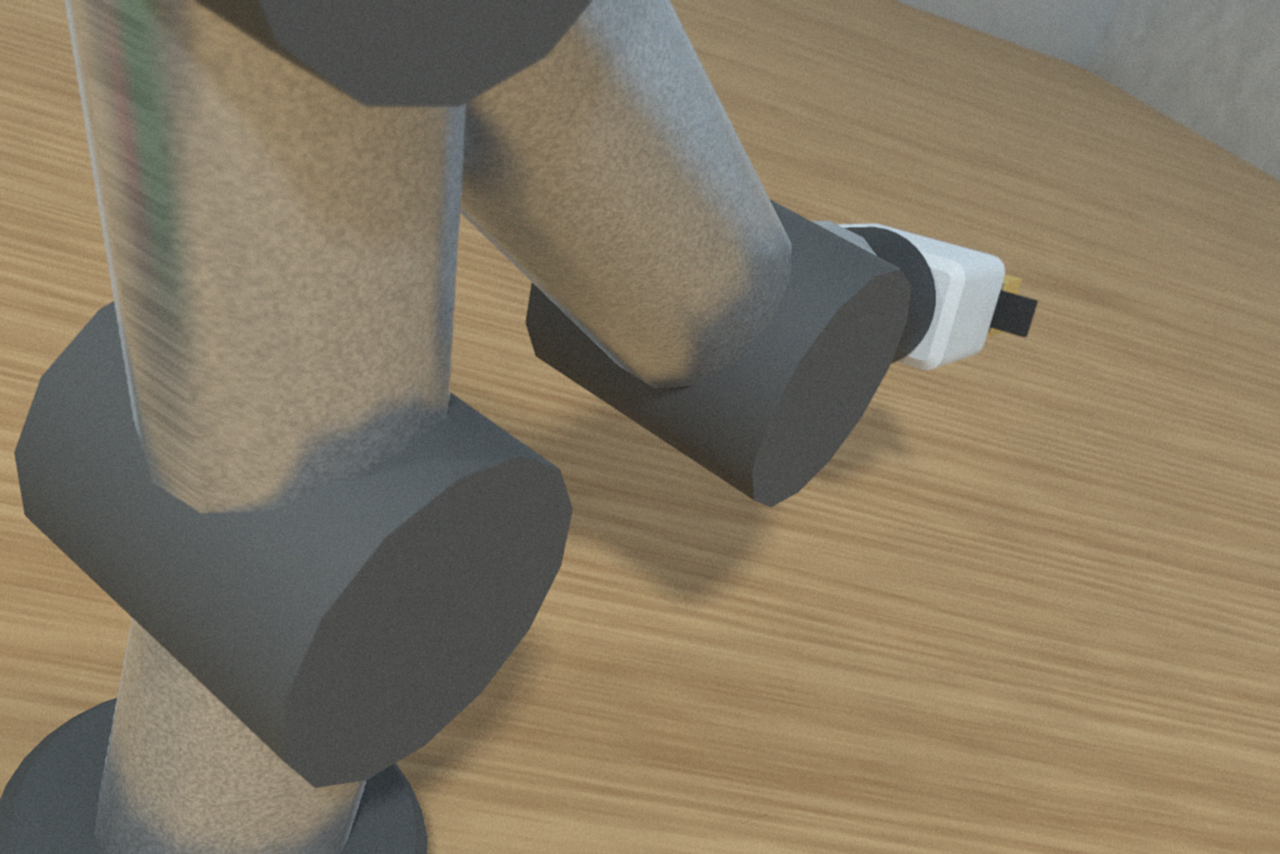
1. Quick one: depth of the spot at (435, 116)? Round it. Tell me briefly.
19 cm.
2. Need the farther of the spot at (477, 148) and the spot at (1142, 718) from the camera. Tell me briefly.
Probably the spot at (1142, 718).
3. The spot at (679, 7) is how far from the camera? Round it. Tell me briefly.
Maybe 200 cm.
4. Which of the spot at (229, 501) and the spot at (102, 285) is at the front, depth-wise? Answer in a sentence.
The spot at (229, 501) is in front.
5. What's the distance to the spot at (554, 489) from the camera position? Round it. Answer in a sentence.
I'd say 26 cm.
